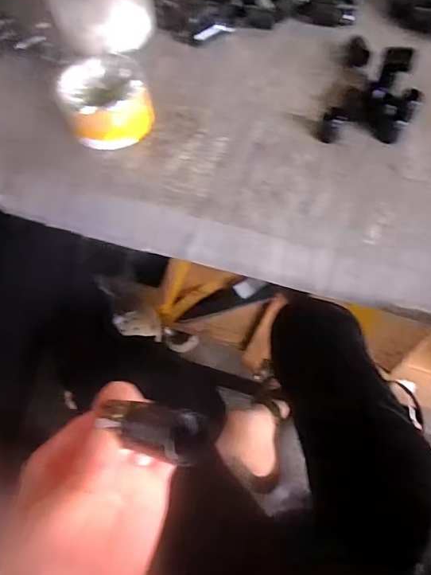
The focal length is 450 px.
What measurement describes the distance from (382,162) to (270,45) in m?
0.208

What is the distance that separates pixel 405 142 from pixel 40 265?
491 millimetres

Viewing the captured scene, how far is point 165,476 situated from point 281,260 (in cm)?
20.0

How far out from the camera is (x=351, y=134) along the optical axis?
1.435ft

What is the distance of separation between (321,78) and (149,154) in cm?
20.3

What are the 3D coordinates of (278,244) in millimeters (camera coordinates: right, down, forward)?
(56, -38, 395)

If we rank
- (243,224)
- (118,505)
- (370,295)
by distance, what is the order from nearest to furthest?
(118,505) → (370,295) → (243,224)

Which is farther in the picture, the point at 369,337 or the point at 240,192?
the point at 369,337

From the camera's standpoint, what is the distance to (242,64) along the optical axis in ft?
1.661

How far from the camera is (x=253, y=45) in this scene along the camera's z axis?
1.689 ft

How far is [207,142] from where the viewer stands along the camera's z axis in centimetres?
45.6

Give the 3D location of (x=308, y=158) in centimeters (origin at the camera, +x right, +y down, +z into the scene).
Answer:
(9.1, -12.6, 43.0)

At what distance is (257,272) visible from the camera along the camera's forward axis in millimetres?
383

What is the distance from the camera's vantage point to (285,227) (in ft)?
1.317

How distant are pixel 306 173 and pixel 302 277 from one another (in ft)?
0.363

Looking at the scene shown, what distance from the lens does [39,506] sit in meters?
0.214

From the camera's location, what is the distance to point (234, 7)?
517 millimetres

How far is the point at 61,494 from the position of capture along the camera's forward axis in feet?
0.697

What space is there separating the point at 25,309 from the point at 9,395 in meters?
0.114

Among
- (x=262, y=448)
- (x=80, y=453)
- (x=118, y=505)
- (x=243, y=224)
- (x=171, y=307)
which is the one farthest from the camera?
(x=171, y=307)

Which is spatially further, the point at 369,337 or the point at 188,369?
the point at 369,337

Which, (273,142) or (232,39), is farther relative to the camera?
(232,39)

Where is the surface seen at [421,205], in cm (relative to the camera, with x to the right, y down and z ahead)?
(18.9, -7.5, 40.2)
